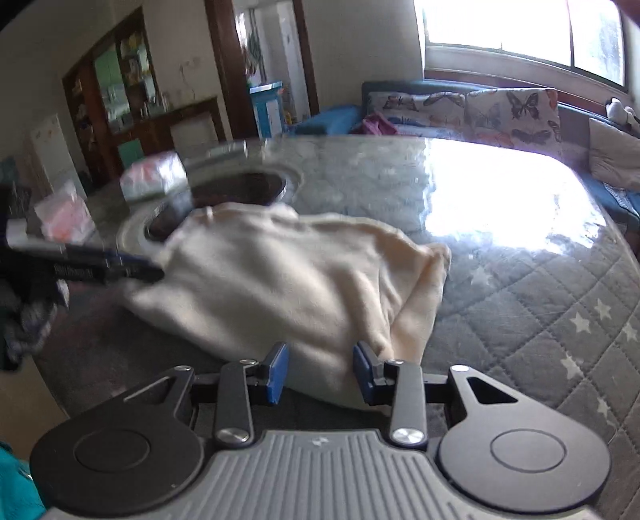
From where the camera sits, does the spot at pixel <257, 67> lie nearer than the spot at pixel <554, 137>? Write 1 for yes and 0 for no.

0

From where the camera sits, does the spot at pixel <141, 72> lie nearer than the spot at pixel <460, 269>? Write 1 for yes and 0 for no.

0

From where the camera sits, does the spot at pixel <384, 104> lie nearer than the spot at pixel <319, 375>? Write 1 for yes and 0 for no.

0

How far is the spot at pixel <166, 229> from where the picture was taken?

39 centimeters.

Roughly how far is the spot at pixel <460, 269> from the spot at pixel <319, 375> in the actual scene?

15 centimeters.

Not the pixel distance, the real one: how far is the spot at pixel <384, 104> from the spot at pixel <554, 137>?

110 centimeters.

